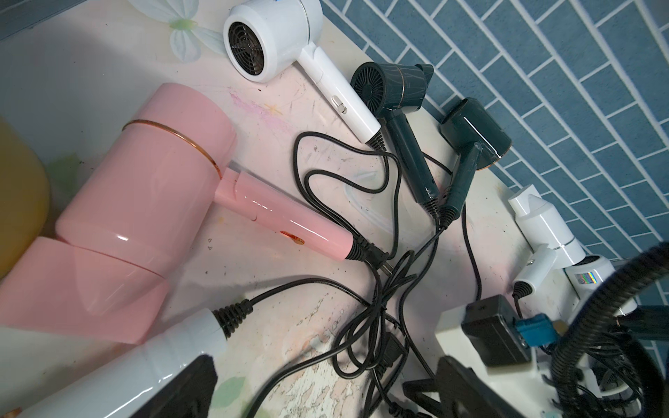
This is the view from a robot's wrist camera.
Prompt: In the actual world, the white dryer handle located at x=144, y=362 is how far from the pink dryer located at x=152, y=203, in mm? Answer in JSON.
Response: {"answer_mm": 88}

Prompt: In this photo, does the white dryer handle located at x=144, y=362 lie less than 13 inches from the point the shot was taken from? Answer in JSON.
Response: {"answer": true}

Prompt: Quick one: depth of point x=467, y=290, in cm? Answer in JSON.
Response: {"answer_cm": 34.8}

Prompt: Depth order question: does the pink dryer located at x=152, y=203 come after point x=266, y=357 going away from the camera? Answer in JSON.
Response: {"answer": false}

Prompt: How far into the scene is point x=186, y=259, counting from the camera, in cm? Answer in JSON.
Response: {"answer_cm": 18.8}

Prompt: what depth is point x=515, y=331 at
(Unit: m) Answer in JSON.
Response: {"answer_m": 0.143}

